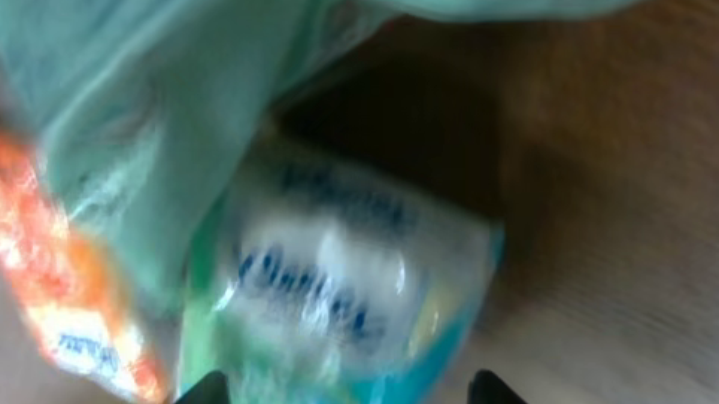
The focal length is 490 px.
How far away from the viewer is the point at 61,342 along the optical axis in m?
0.129

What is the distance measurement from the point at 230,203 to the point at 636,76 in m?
0.063

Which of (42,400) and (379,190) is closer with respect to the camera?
(379,190)

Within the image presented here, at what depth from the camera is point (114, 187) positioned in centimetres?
6.9

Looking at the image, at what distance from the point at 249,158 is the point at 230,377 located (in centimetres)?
4.5

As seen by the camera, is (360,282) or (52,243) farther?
(52,243)

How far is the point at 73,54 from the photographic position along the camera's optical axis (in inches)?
2.42

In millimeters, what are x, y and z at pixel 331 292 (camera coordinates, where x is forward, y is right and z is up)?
(75, -4, -14)

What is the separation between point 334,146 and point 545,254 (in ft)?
0.146

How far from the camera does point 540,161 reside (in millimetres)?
82

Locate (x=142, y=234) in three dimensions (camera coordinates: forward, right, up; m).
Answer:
(0.074, -0.034, -0.005)

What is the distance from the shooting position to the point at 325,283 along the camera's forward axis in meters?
0.075

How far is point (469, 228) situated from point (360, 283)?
20mm

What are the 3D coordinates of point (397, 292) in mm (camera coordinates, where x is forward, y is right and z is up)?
(73, 6, -14)

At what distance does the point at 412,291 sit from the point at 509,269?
29 millimetres

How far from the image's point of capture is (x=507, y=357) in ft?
0.335

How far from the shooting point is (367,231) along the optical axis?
7.4 cm

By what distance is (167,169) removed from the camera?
0.068 meters

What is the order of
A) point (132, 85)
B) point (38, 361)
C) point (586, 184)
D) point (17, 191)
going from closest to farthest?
point (132, 85) < point (586, 184) < point (17, 191) < point (38, 361)

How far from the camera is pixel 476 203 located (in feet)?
0.296

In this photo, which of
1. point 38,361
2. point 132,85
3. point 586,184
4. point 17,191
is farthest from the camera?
point 38,361

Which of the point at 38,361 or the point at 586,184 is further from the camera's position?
the point at 38,361

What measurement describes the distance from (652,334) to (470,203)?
4.0 centimetres
